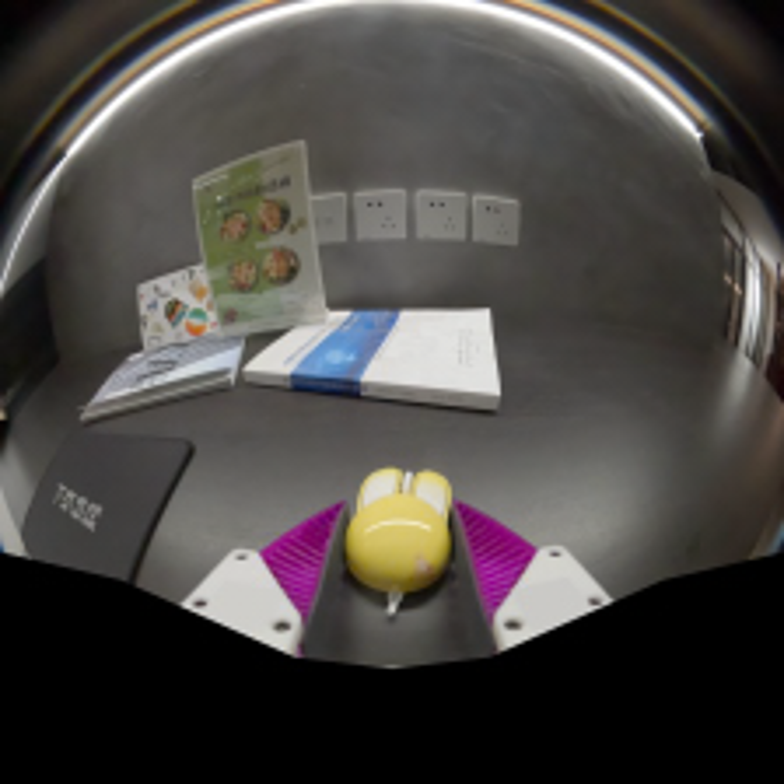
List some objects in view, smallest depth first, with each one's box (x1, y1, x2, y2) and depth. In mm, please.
1. white and blue book: [242, 308, 500, 410], 350 mm
2. white and blue book: [80, 332, 245, 424], 373 mm
3. green menu sign: [192, 140, 326, 336], 385 mm
4. white wall socket: [312, 192, 346, 245], 453 mm
5. white wall socket: [472, 196, 522, 245], 458 mm
6. white wall socket: [354, 189, 406, 242], 459 mm
7. white wall socket: [416, 189, 469, 242], 459 mm
8. white card with pictures: [136, 266, 217, 350], 482 mm

